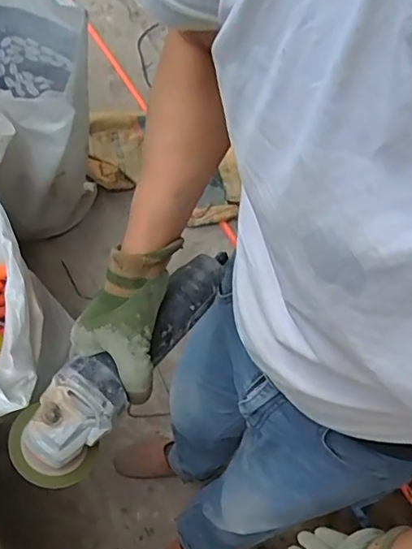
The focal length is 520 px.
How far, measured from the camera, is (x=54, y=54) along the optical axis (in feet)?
4.222

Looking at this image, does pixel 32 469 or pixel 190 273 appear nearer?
pixel 32 469

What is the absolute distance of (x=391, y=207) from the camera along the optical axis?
0.256 meters

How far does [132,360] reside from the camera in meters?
0.459

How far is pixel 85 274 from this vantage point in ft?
5.027

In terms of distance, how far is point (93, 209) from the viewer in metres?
1.646

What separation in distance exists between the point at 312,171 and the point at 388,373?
117 mm

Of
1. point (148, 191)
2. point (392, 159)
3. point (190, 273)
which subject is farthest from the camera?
point (190, 273)

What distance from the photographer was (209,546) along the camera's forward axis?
3.401 ft

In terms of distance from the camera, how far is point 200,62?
1.480ft

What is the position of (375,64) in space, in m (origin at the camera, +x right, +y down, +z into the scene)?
(0.062, -0.077, 0.234)

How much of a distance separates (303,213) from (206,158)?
0.704 ft

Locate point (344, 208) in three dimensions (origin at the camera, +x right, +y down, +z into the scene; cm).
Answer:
(6.2, -2.7, 26.7)

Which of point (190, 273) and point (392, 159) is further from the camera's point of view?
point (190, 273)

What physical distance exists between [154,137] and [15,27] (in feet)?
3.266

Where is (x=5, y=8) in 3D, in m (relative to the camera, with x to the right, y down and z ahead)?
(-0.449, -0.570, 1.208)

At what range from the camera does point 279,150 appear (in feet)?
0.969

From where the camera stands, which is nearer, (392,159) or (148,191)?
(392,159)

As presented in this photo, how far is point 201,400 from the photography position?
816mm

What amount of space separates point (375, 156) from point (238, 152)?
0.322ft

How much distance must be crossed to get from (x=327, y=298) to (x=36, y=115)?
38.11 inches

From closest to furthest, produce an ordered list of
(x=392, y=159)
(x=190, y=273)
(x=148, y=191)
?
(x=392, y=159)
(x=148, y=191)
(x=190, y=273)

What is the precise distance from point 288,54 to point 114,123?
1658 millimetres
